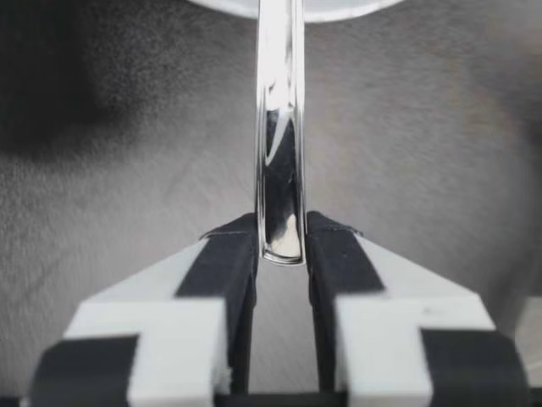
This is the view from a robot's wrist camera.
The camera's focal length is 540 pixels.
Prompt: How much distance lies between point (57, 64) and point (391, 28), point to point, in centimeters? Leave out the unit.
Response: 15.3

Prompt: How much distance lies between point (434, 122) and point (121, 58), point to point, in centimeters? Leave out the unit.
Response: 15.9

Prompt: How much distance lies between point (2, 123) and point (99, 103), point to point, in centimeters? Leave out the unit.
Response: 3.7

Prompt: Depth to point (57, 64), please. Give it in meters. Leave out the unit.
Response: 0.211

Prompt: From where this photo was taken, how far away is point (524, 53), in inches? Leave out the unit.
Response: 11.6

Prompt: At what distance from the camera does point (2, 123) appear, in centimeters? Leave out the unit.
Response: 20.8

